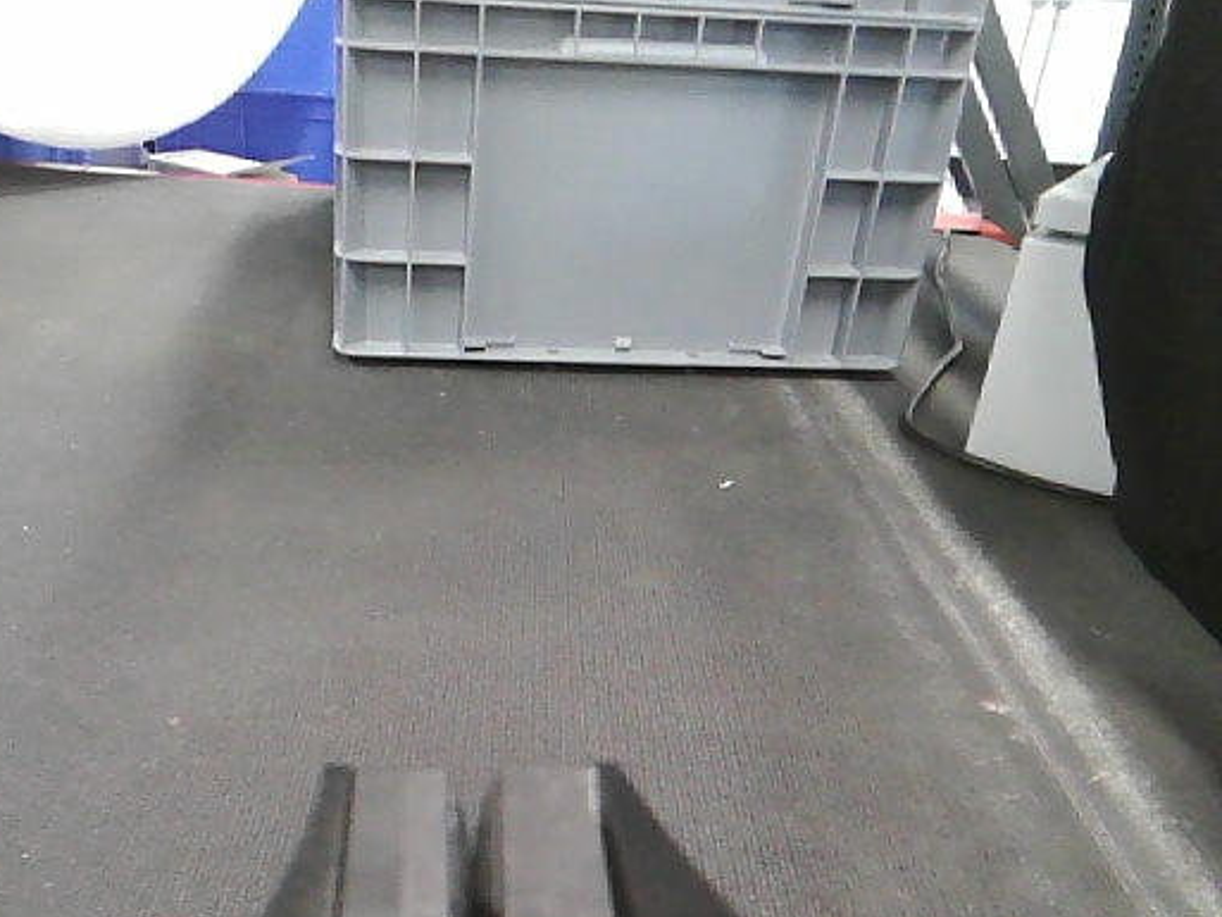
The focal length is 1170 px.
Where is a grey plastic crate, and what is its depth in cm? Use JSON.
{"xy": [689, 182], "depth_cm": 75.2}
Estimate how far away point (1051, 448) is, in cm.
64.5
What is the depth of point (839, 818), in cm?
39.6
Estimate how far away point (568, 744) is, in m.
0.426
